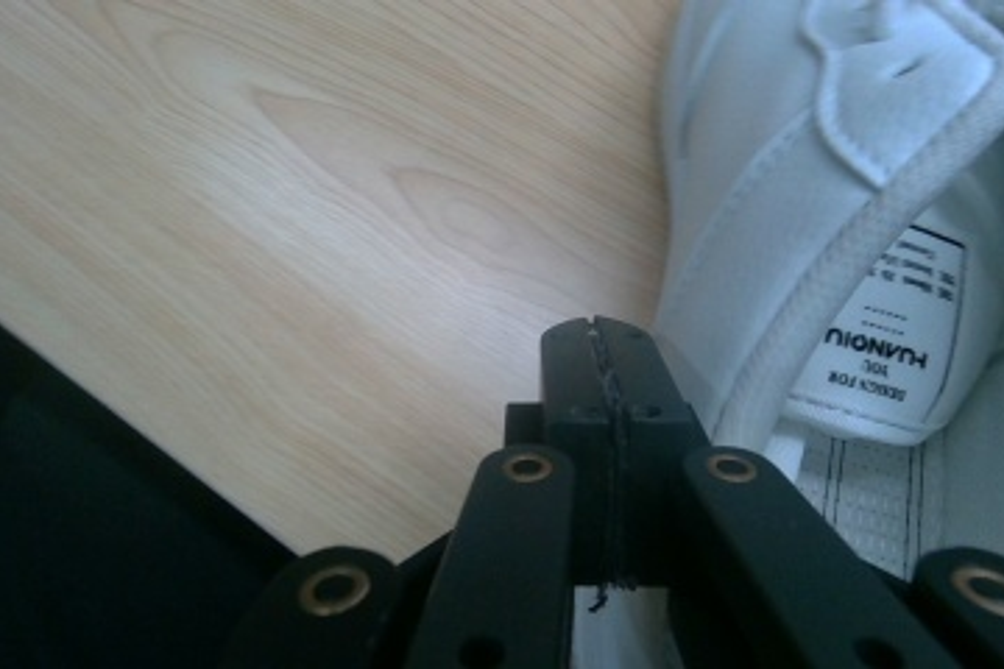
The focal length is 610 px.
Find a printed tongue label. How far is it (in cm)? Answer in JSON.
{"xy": [874, 369], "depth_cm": 15.5}
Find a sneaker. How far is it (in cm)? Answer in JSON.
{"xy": [891, 327], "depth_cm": 15.6}
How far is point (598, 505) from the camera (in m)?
0.080
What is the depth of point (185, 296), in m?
0.178
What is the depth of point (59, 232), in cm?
18.2
